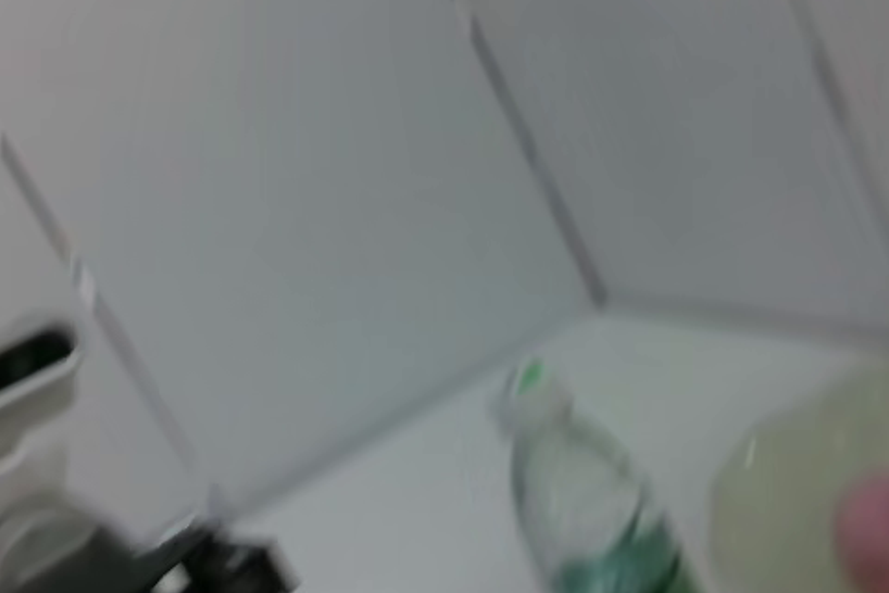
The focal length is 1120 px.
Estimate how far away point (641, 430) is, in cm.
78.0
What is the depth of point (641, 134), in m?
0.86
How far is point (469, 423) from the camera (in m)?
0.94
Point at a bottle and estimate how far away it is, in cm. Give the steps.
Location: (606, 551)
Edge pixels: (538, 564), (656, 506)
Apparent size = √((656 − 538)² + (564 − 506)²) = 131 px
Real size ≈ 5.4 cm
Distance from the camera = focal length × real size / apparent size = 1120 × 5.4 / 131 = 46.2 cm
